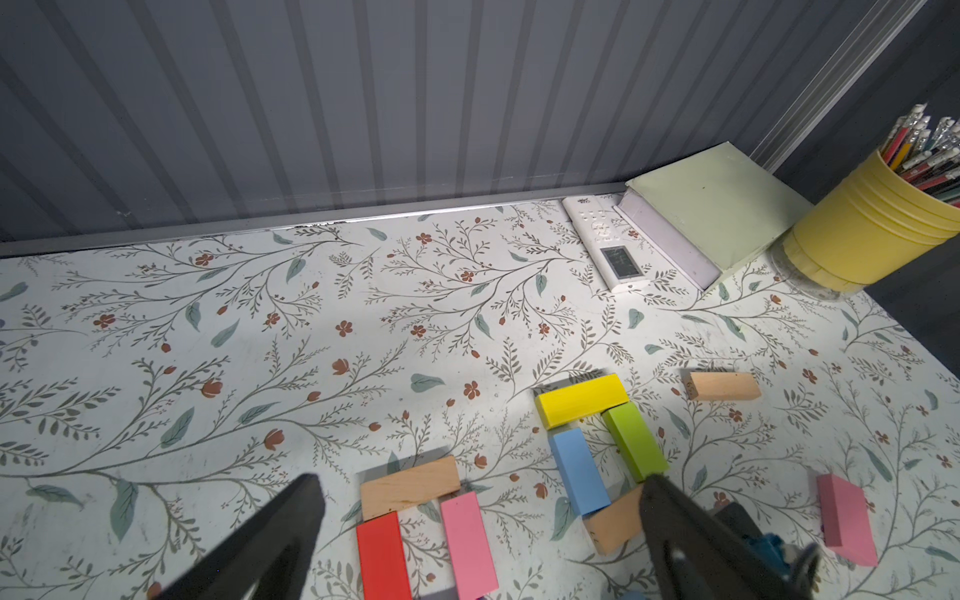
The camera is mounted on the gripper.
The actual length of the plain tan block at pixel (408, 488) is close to 0.075 meters.
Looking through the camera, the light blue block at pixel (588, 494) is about 0.278 meters away.
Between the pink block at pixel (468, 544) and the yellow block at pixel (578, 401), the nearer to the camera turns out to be the pink block.
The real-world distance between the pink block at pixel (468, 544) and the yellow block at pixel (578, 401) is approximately 0.149 meters.
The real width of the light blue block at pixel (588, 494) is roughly 0.032 meters.
